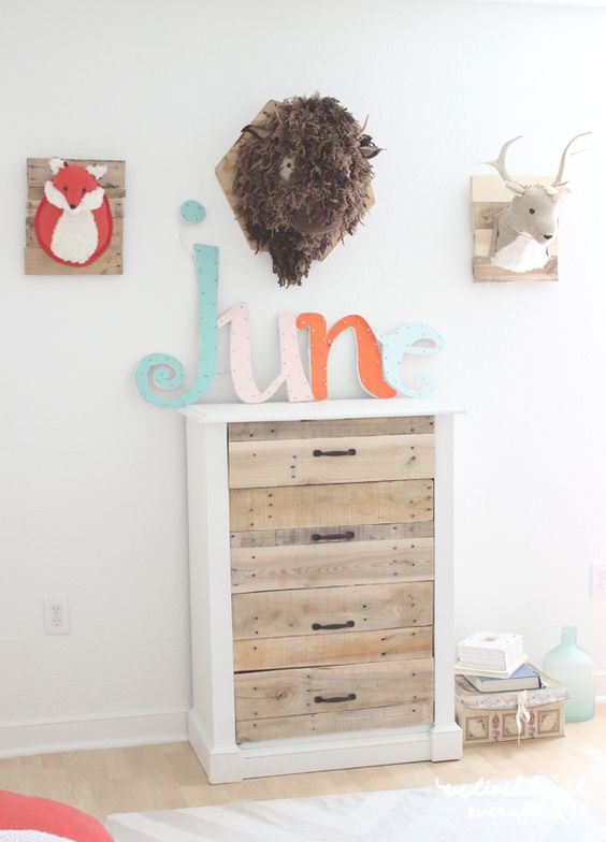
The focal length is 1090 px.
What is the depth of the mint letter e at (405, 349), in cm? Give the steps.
Endpoints: (411, 323), (411, 397)
Real size ≈ 23.0 cm
Size in pixels = 397 - 323 = 74 px
Depth = focal length * real size / size in pixels = 1090 * 23.0 / 74 = 338.8 cm
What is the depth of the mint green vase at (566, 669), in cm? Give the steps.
Endpoints: (558, 643), (591, 719)
Real size ≈ 25.6 cm
Size in pixels = sqrt((591 - 558)^2 + (719 - 643)^2) = 83 px
Depth = focal length * real size / size in pixels = 1090 * 25.6 / 83 = 336.2 cm
